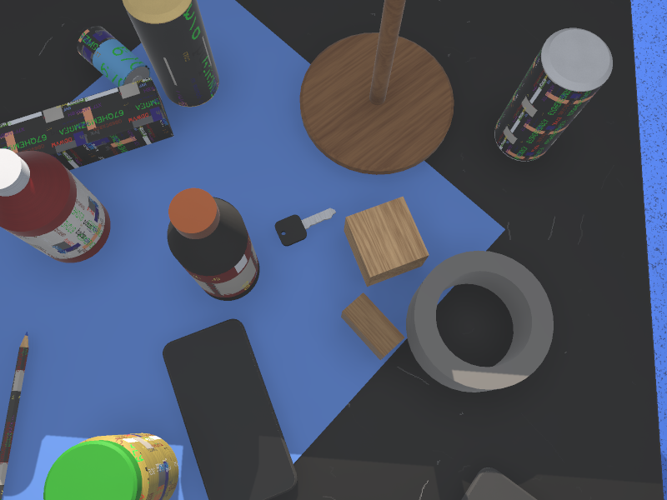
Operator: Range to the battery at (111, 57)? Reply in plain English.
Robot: The battery at (111, 57) sits about 55.4 cm away.
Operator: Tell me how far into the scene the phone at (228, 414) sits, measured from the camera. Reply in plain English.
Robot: Roughly 49.7 cm from the viewpoint.
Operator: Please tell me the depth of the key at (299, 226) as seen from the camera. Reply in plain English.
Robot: Approximately 54.6 cm.
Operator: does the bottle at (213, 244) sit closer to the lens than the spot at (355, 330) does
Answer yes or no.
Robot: yes
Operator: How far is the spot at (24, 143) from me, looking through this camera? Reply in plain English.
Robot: It's 52.5 cm away.
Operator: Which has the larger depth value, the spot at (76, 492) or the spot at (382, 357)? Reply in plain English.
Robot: The spot at (382, 357), I'd say.
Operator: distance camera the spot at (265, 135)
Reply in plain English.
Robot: Estimated at 57.2 cm.
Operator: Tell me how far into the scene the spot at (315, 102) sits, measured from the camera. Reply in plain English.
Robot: The camera is 56.7 cm from the spot at (315, 102).
